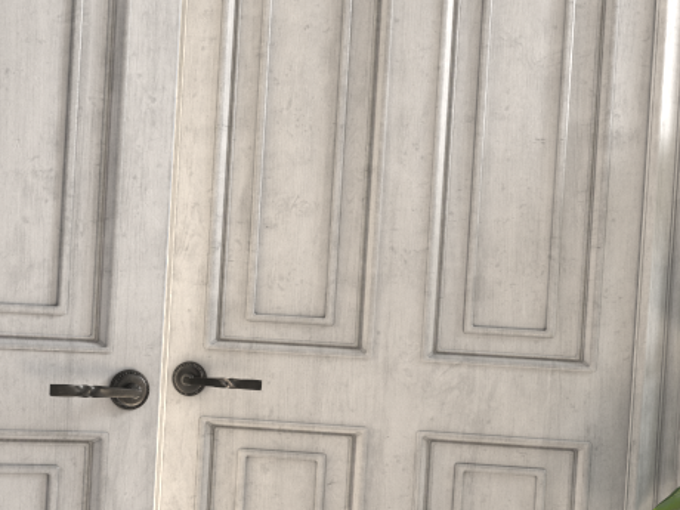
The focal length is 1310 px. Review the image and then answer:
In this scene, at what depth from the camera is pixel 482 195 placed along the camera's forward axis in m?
3.00

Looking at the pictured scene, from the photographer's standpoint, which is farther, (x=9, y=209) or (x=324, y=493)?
(x=324, y=493)

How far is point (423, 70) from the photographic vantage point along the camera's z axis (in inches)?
118

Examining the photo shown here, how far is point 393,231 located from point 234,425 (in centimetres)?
57

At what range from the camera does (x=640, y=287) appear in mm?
2965

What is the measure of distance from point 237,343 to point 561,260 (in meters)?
0.75

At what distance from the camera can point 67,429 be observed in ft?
8.15

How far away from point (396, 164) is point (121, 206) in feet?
2.36

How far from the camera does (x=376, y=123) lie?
3002 mm

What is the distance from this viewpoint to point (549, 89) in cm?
301

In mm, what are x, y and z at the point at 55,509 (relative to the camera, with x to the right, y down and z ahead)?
(-550, 493, 2484)

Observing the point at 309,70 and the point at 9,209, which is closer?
the point at 9,209

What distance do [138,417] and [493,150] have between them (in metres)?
1.03

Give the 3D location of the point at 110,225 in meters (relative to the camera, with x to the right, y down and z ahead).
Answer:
(-0.45, -0.06, 2.53)

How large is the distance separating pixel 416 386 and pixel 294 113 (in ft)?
2.22

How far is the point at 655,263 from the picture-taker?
2.97m

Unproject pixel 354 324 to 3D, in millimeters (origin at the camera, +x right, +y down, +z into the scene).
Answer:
(31, 158, 2994)

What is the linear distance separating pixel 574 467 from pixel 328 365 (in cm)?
59

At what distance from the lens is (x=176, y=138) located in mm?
3020

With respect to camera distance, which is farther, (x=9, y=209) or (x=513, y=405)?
(x=513, y=405)

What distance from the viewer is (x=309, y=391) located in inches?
117
